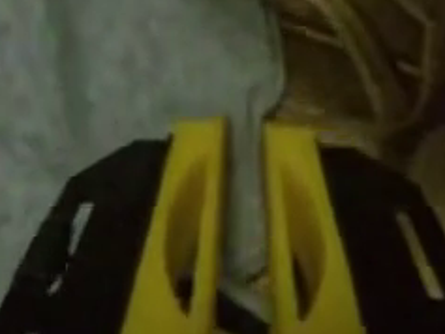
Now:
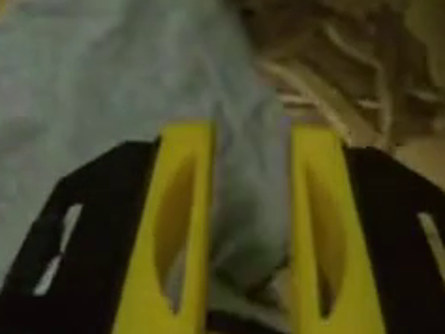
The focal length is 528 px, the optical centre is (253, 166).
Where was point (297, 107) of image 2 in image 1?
[328, 52]
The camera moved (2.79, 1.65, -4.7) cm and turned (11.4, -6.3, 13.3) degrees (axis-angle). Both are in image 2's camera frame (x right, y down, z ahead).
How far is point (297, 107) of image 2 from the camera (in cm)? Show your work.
Same point in image 1: (328, 52)
Lens distortion: small
Corrected for the turn = (328, 52) rotated by (-11.4, 6.3, -13.3) degrees = (369, 136)
Disparity in x = 369 - 297 = 72 px
Pixels from centre = 369 - 253 = 116 px
Depth = (focal length × move right - pixels from centre × move ahead) / disparity = (528 × 2.79 - 116 × (-4.7)) / 72 = (1473.12 - (-545.2)) / 72 = 2018.32 / 72 = 28.0 cm
